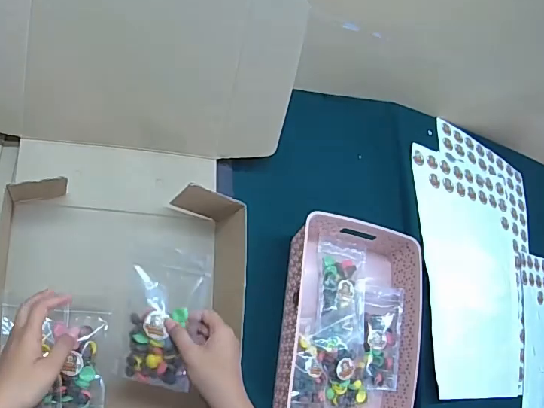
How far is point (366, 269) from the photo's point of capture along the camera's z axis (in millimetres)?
788

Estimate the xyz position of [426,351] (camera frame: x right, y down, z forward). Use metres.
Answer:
(0.276, 0.230, 0.726)

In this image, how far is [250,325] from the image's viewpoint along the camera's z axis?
703 mm

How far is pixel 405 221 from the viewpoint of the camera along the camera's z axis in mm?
845

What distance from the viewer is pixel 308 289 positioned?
73.1cm

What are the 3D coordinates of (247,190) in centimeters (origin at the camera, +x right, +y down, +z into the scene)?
(-4.2, -2.3, 77.4)

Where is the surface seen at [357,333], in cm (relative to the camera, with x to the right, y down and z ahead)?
(14.5, 19.9, 71.8)

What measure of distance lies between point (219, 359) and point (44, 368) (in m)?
0.186

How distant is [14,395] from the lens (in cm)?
34.1

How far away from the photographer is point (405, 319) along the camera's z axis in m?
0.752

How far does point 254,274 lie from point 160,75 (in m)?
0.335

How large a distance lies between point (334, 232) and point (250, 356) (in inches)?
9.47

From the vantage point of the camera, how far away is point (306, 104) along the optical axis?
90.7 cm

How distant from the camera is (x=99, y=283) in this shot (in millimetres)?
588

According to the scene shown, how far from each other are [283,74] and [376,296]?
0.386 m

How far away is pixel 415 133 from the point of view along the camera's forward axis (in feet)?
3.105
